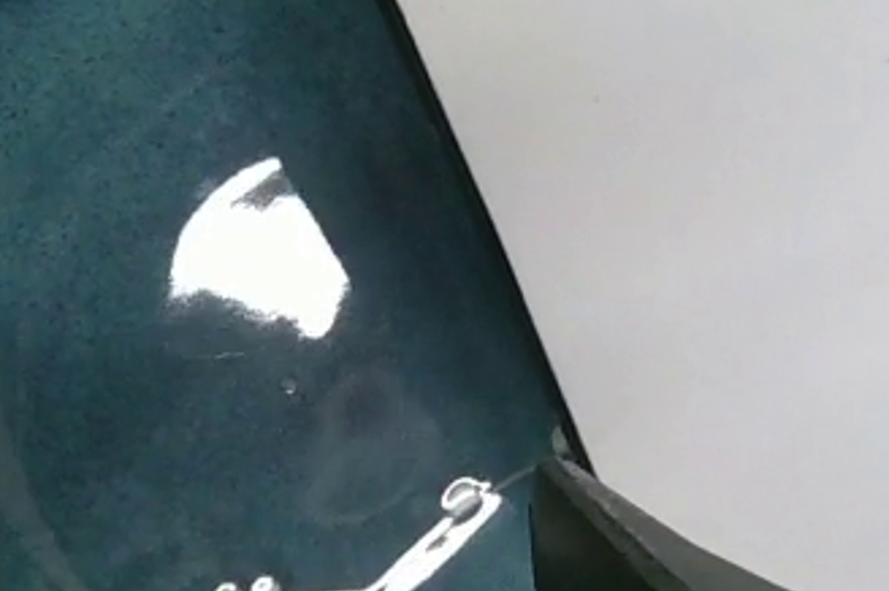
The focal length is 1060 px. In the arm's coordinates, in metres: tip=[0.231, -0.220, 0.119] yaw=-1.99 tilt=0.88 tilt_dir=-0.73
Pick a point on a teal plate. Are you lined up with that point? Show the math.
Teal plate: pixel (139, 383)
Going straight down, the gripper lands at: (147, 418)
Gap right in the image ≈ -0.002 m
Gap up in the image ≈ 0.008 m
Image right, in the arm's axes = (cos(yaw), sin(yaw)) = (cos(-1.99), sin(-1.99)) = (-0.407, -0.913)
Image up, in the arm's axes = (-sin(yaw), cos(yaw)) = (0.913, -0.407)
Move = gap right × image right + gap up × image up = -0.002 × (-0.407, -0.913) + 0.008 × (0.913, -0.407) = (0.008, -0.001) m
Goal = tip + move = (0.231, -0.220) + (0.008, -0.001) = (0.239, -0.221) m
Length of the move = √(0.008² + (-0.001)²) = 0.008 m
Lined up (within 0.02 m)? 0.008 < 0.02, so yes
